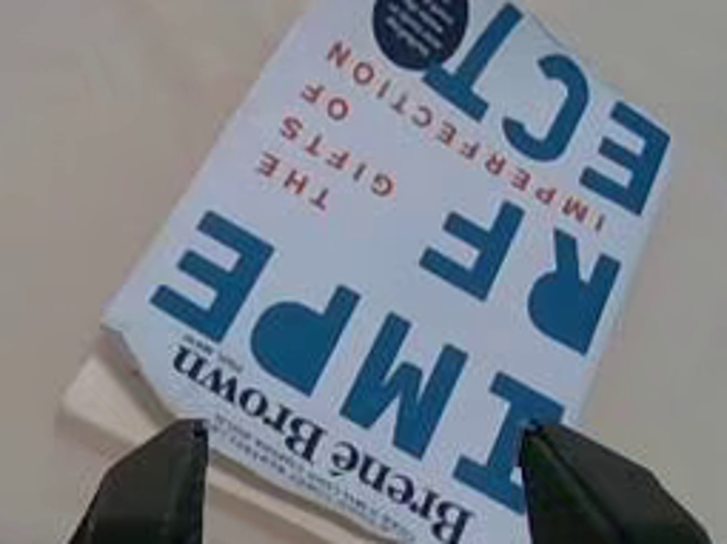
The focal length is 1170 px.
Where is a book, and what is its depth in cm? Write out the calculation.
Location: (400, 260)
Opposite edges: (229, 126), (595, 367)
Size in the image = √((595 − 229)² + (367 − 126)²) = 438 px
Actual size ≈ 13.9 cm
Depth = focal length × actual size / size in the image = 1170 × 13.9 / 438 = 37.1 cm
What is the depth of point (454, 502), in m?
0.341
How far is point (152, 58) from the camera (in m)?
0.414
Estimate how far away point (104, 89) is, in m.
0.407
